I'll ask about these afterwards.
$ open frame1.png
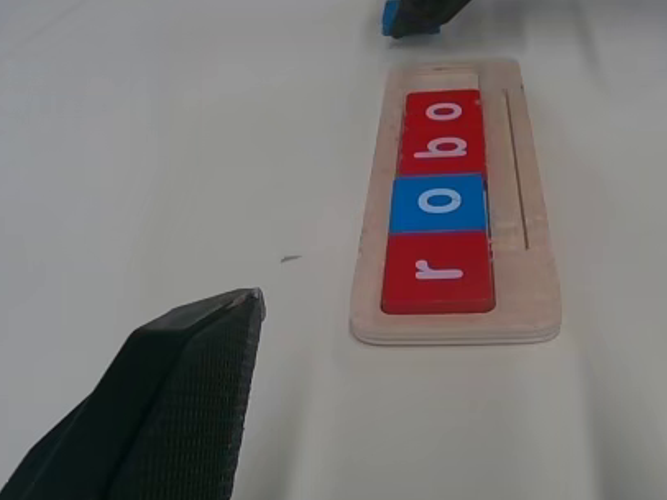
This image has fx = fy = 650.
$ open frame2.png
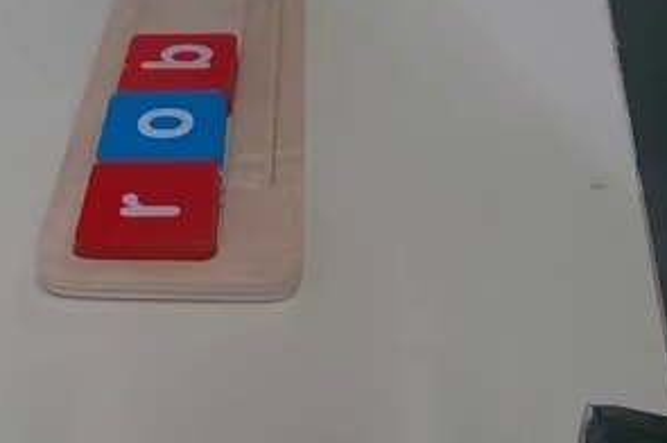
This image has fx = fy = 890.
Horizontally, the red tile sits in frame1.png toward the right.
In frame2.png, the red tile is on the left.
